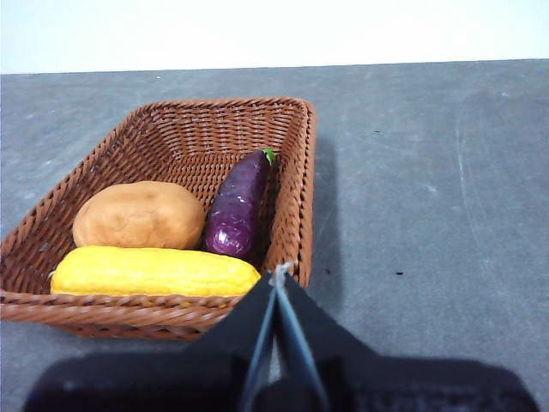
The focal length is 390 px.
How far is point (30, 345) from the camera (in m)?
0.251
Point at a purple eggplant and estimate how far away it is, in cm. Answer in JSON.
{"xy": [232, 225], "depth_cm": 26.2}
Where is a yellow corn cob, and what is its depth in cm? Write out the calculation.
Location: (92, 269)
Opposite edges: (56, 270), (257, 271)
Size in pixels = sqrt((257 - 56)^2 + (271 - 270)^2) = 201 px
True size: about 12.0 cm
Depth = focal length * true size / size in pixels = 390 * 12.0 / 201 = 23.3 cm
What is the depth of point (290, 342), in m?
0.098
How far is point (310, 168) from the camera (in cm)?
29.4
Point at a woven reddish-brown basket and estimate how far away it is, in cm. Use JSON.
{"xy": [184, 142], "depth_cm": 42.5}
